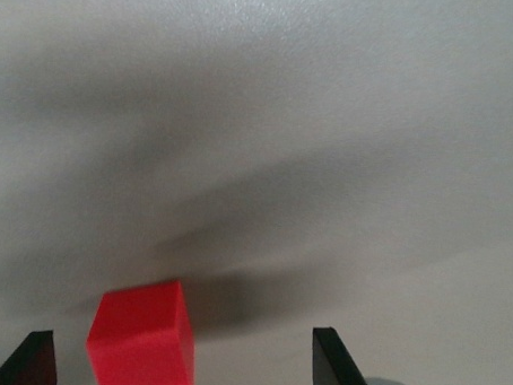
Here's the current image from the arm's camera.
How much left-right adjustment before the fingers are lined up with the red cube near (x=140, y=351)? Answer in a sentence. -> The horizontal offset in the image from the tool tip to the red cube near (x=140, y=351) is 1.6 centimeters to the left.
